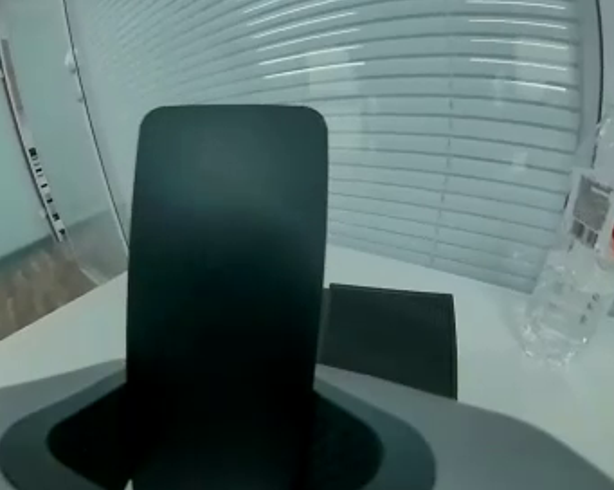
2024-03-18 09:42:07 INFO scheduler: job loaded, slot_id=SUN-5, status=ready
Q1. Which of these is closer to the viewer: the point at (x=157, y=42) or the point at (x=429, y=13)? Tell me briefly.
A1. The point at (x=429, y=13).

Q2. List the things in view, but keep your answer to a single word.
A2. Bottle

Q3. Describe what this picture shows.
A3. A tall black object with rounded corners stands upright in front of the camera, with a white table, a flat black item, a clear plastic bottle and window blinds behind it.

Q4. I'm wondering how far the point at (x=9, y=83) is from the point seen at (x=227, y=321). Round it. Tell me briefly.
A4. Looks like 297 cm.

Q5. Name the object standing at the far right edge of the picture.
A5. It is a clear plastic bottle with a label.

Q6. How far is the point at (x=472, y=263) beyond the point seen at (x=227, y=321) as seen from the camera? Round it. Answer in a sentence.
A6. The point at (x=472, y=263) is farther by 29 cm.

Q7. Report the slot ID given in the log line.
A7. The slot ID is SUN-5.

